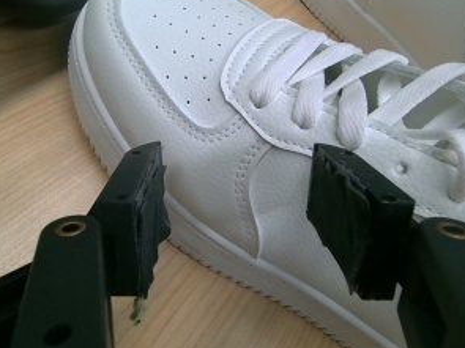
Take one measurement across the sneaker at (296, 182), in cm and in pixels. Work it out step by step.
True span ≈ 10.5 cm
Opposite edges: (263, 291), (338, 44)
Span in the image = √((338 - 263)² + (291 - 44)²) = 258 px
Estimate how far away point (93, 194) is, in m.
0.154
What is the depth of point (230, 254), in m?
0.137
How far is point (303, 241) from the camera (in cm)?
11.0
